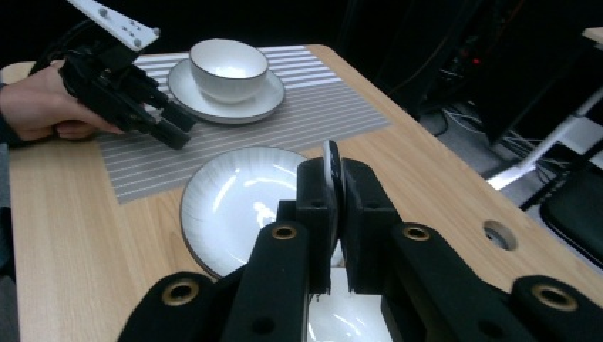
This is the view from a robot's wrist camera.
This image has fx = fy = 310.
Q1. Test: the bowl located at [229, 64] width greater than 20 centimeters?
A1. No.

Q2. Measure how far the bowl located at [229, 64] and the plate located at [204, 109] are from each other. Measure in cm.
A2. ~9.3 centimeters.

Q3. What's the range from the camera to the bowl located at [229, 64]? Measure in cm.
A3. ~49.7 centimeters.

